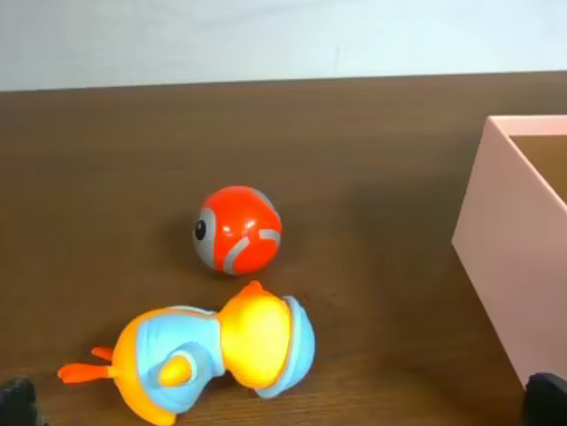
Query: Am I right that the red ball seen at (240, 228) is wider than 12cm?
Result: no
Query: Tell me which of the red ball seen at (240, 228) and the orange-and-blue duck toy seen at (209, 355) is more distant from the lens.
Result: the red ball
